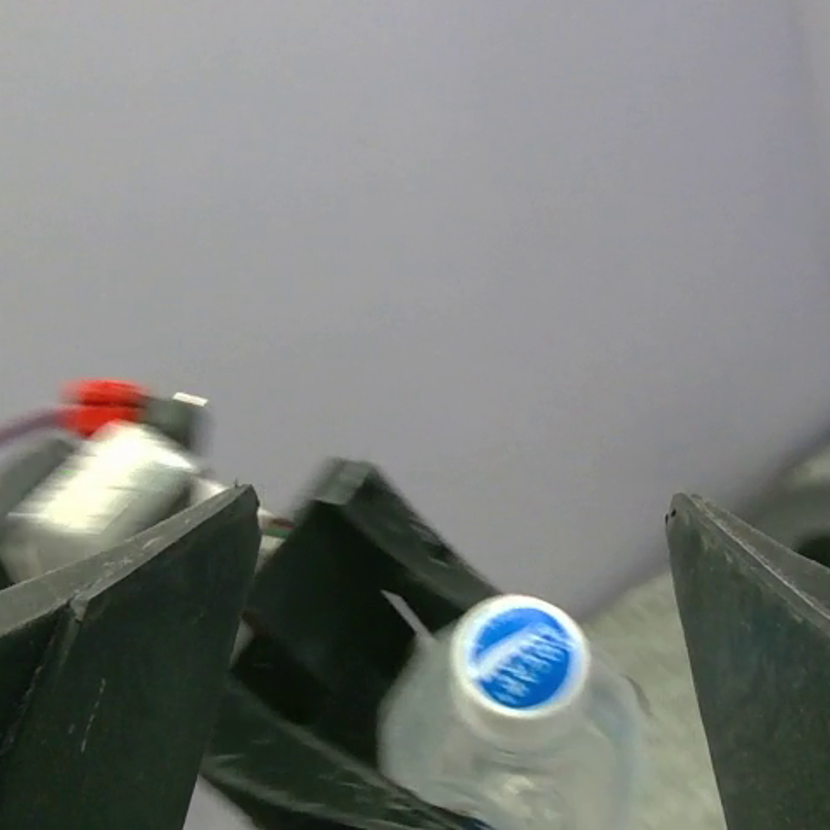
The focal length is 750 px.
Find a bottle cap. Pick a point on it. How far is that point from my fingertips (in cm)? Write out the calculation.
Where the fingertips would meet: at (458, 506), depth ≈ 14.9 cm
Bottle cap: at (521, 649), depth ≈ 16.9 cm
Forward = object depth − fingertip depth = 16.9 − 14.9 = 2.0 cm
Right of the fingertips ≈ 1.3 cm
Down from the fingertips ≈ 3.5 cm
Straight-line distance = √(forward² + right² + down²) = √(2.0² + 1.3² + 3.5²) = 4.2 cm
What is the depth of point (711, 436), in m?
0.84
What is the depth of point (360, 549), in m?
0.25
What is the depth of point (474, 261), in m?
0.66
